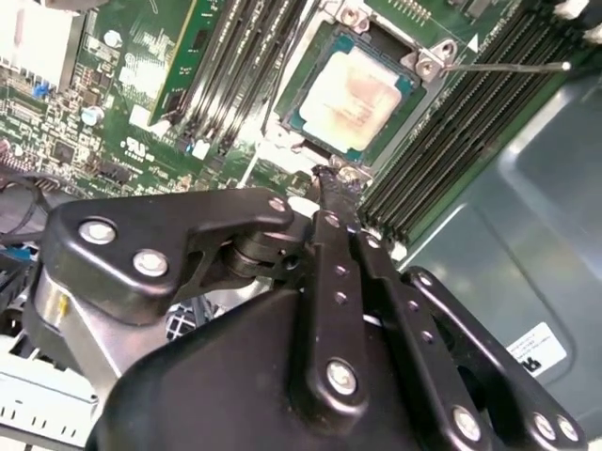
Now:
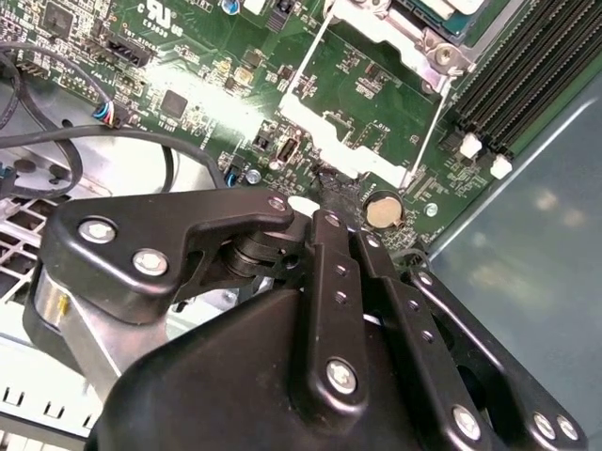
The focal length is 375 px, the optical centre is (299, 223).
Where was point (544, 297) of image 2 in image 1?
hidden
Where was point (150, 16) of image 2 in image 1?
[130, 149]
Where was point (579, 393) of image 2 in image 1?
hidden
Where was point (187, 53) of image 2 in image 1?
[158, 171]
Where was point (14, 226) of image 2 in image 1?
hidden
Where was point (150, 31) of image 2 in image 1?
[130, 158]
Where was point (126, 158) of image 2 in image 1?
hidden
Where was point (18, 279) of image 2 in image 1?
hidden
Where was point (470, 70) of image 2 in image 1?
[370, 184]
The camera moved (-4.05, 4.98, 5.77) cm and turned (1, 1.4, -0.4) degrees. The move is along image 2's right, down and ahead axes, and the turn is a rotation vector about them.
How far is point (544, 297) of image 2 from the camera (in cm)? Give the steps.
In image 1: hidden, so can't triangulate
Estimated depth: about 23.0 cm
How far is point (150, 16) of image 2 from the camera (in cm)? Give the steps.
In image 1: (130, 149)
Lens distortion: small
With the camera's turn undone = (130, 149) rotated by (-1, -1.4, 0.4) degrees = (120, 154)
Parallax in y = 154 - 16 = 138 px
Pixels from centre = 154 - 223 = -69 px
Depth = (focal length * move down - pixels from centre * move ahead) / parallax = (375 * 4.98 - (-69) * 5.77) / 138 = (1867.5 - (-398.13)) / 138 = 2265.63 / 138 = 16.4 cm
